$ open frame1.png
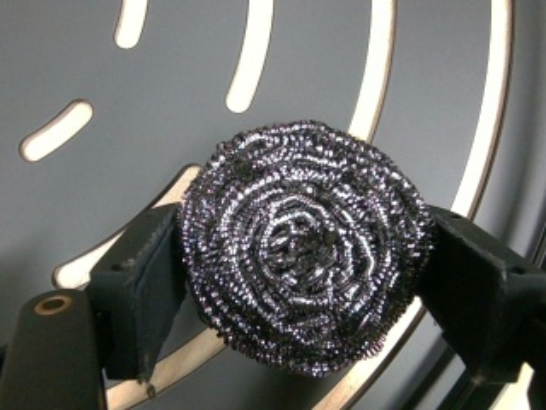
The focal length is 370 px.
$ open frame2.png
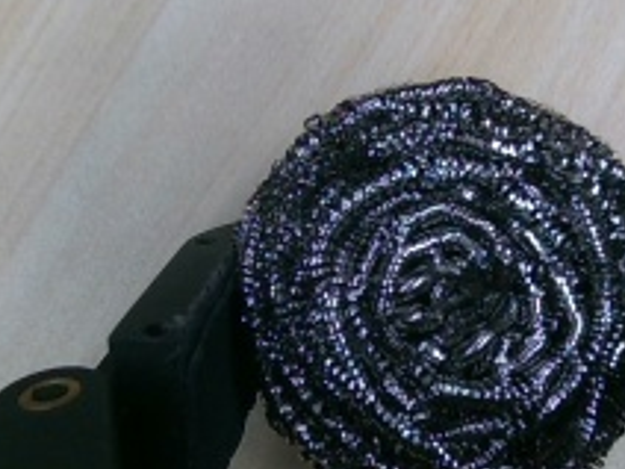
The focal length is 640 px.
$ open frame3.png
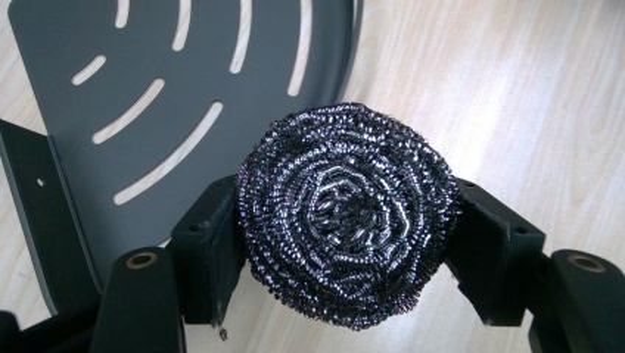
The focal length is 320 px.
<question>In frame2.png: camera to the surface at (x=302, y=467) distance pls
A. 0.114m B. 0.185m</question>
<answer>A</answer>
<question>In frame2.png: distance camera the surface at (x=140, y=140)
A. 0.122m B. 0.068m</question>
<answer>A</answer>
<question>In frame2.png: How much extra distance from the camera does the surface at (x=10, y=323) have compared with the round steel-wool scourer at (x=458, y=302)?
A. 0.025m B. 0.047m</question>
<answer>B</answer>
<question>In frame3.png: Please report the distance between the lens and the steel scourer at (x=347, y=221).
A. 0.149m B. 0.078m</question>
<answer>B</answer>
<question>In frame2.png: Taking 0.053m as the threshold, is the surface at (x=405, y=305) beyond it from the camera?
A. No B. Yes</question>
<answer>B</answer>
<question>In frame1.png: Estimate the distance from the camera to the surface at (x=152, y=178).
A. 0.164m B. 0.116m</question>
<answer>B</answer>
